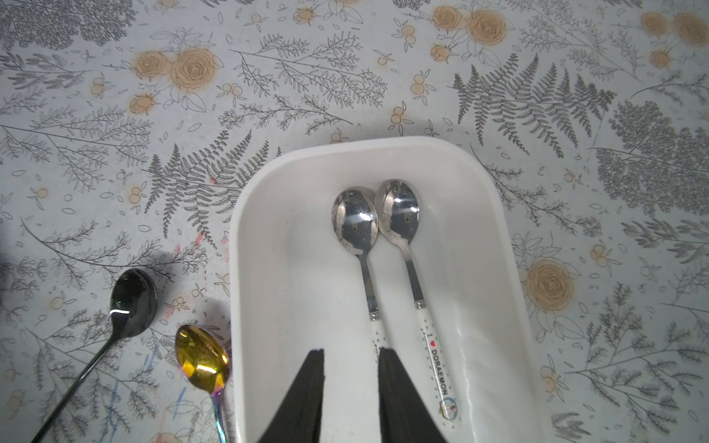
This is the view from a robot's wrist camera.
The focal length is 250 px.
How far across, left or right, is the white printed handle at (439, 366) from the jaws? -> 6.5 centimeters right
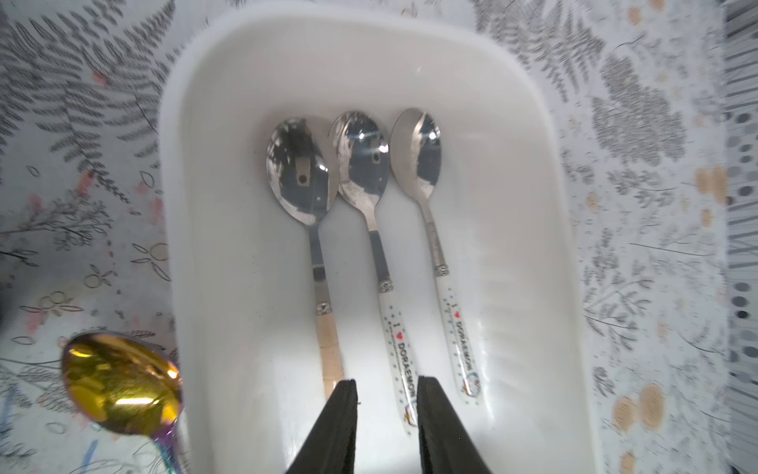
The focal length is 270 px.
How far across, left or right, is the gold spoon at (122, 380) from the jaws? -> 10.5 centimeters left
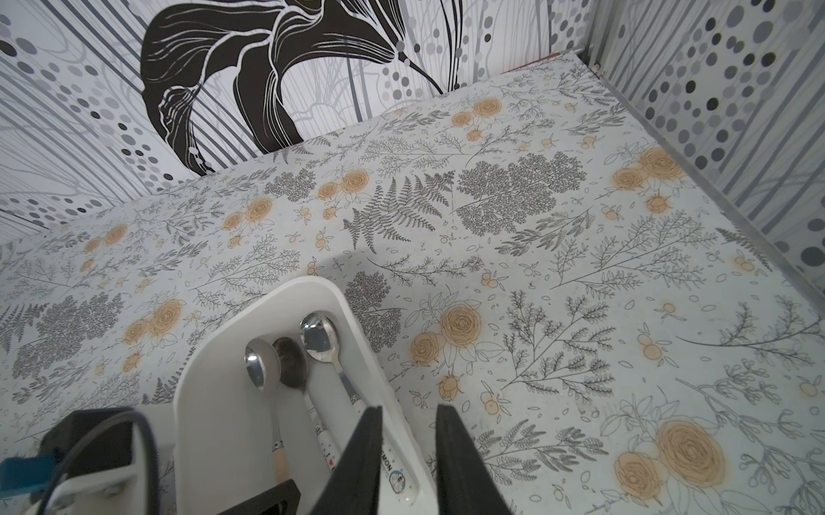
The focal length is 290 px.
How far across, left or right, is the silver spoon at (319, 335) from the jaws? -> 9.0 centimeters left
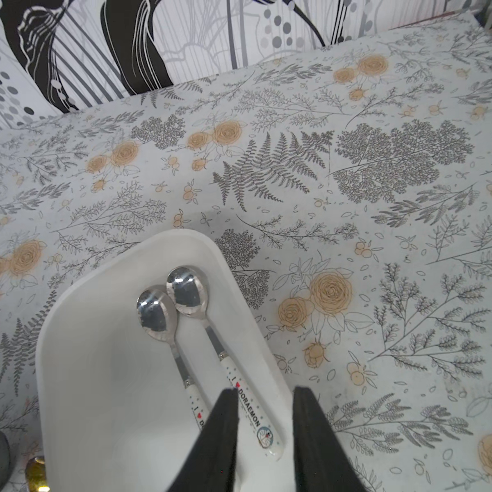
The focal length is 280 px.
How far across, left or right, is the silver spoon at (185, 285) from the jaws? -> 7.9 centimeters left
